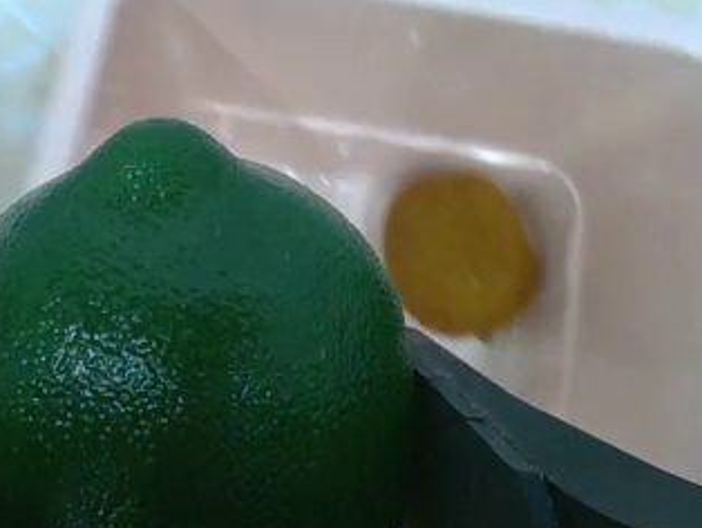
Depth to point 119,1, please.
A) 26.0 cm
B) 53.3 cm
A
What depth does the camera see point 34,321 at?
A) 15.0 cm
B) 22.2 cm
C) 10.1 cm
C
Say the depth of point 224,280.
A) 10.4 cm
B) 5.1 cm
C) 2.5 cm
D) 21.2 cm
A
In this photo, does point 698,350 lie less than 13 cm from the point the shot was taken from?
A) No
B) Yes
A
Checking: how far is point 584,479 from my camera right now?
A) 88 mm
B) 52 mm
A
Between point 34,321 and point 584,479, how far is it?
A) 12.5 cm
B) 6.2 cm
B
